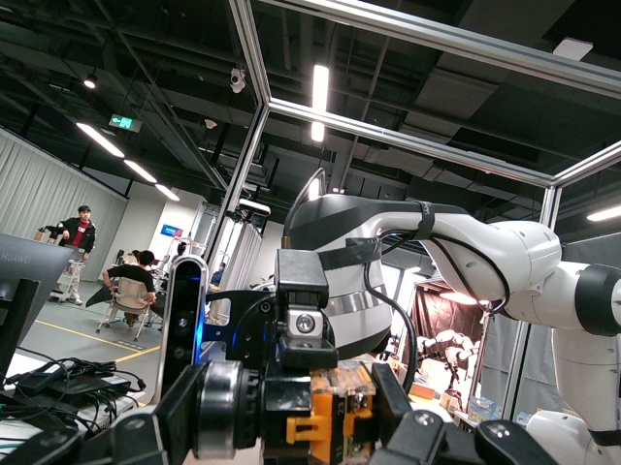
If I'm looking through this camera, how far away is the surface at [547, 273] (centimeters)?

48.3

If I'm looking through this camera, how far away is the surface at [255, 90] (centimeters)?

125.6

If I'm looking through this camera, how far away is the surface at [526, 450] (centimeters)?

9.4

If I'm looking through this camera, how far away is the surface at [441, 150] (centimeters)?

157.6

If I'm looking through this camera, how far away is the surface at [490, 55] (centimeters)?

83.9

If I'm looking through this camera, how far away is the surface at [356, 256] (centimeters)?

33.3

